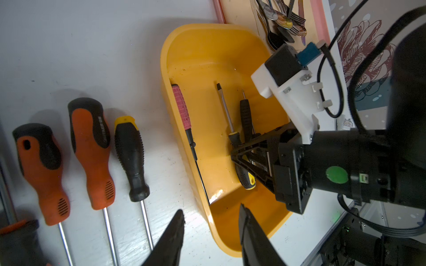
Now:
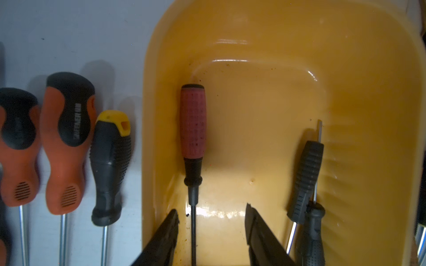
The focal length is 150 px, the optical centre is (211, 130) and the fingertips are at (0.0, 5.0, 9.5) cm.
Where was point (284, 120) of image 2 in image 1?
[225, 94]
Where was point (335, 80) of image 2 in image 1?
[240, 66]
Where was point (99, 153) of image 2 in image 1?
[126, 146]
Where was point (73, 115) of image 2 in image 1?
[99, 125]
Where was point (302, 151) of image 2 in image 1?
[239, 108]
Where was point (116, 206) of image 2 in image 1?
[146, 184]
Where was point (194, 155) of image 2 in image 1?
[187, 127]
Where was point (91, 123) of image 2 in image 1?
[110, 129]
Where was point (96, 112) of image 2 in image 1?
[106, 123]
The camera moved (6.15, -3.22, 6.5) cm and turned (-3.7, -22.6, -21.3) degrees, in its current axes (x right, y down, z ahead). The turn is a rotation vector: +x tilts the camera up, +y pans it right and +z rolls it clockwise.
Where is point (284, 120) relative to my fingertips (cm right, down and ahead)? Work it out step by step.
Match in image 1: (225, 94)
Lens distortion: small, but non-square pixels can throw off triangulation
Depth ≈ 14.2 cm
Right of the camera = (x - centre x) × depth / focal length = (284 - 211) × 14.2 / 150 = 6.9 cm
Down from the camera = (y - centre y) × depth / focal length = (120 - 130) × 14.2 / 150 = -0.9 cm
Offset = (right, down, depth) - fingertips = (6.9, -0.9, 14.2) - (0.0, 5.0, 9.5) = (6.9, -5.9, 4.7) cm
If I closed now, would that point be between the fingertips? no
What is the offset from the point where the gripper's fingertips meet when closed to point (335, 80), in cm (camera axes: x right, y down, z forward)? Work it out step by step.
Match in image 1: (240, 66)
Lens distortion: small, but non-square pixels can throw off triangulation
Depth ≈ 12.8 cm
Right of the camera ≈ 10.6 cm
Down from the camera ≈ -4.0 cm
Offset = (right, down, depth) - fingertips = (10.6, -4.0, 12.8) - (0.0, 5.0, 9.5) = (10.6, -9.0, 3.3) cm
If I closed now, would that point be between the fingertips? no
